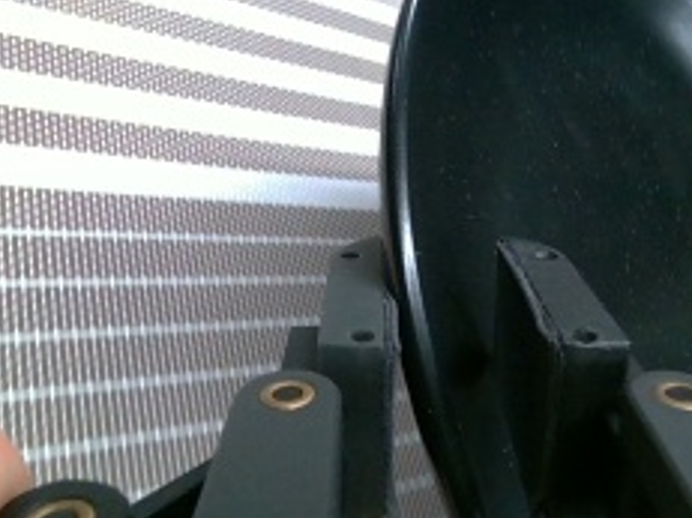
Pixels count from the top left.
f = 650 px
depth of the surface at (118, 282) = 0.16 m
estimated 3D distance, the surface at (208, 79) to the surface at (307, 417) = 0.16 m
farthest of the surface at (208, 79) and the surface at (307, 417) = the surface at (208, 79)
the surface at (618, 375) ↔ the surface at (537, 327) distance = 0.01 m
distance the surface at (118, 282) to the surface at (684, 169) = 0.17 m
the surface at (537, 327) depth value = 0.08 m
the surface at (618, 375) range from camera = 0.07 m
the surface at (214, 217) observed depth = 0.19 m
